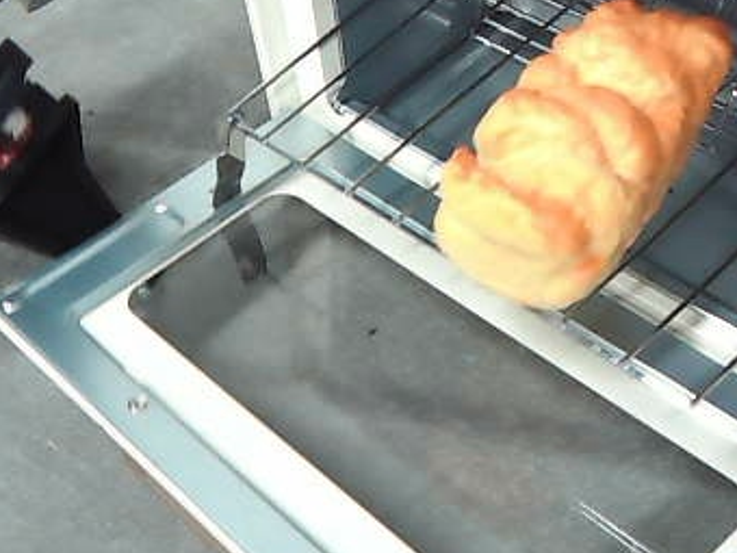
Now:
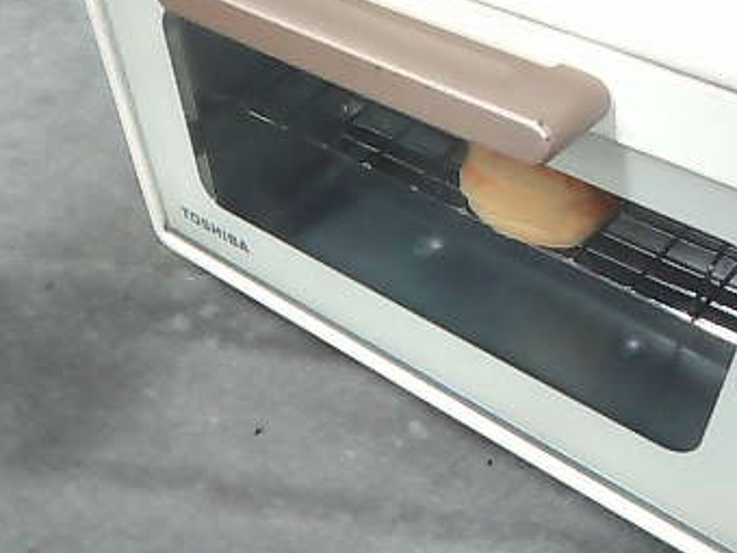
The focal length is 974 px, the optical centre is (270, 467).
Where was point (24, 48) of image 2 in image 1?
out of view
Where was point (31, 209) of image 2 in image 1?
[146, 99]
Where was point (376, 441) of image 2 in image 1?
[497, 349]
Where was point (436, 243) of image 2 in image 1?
hidden
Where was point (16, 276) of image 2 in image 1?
[130, 168]
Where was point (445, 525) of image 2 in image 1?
[567, 439]
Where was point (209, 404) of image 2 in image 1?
[323, 305]
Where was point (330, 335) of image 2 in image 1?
hidden
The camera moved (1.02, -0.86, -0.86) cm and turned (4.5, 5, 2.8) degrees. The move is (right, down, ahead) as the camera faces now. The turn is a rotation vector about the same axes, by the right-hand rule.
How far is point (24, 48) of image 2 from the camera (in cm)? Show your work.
Match in image 1: out of view, so can't triangulate
Depth by eye ≈ 60.9 cm
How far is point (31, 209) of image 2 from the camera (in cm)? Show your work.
Match in image 1: (146, 99)
Lens distortion: small
Without the rotation = (146, 99) rotated by (-4.5, -5, -2.8) degrees = (47, 188)
Disparity in y = 188 − 209 = -21 px
Pixels from centre = 188 − 467 = -279 px
Depth = (focal length × move down − pixels from centre × move ahead) / disparity = (974 × (-0.86) − (-279) × (-0.86)) / (-21) = (-837.64 − 239.94) / (-21) = -1077.58 / (-21) = 51.3 cm
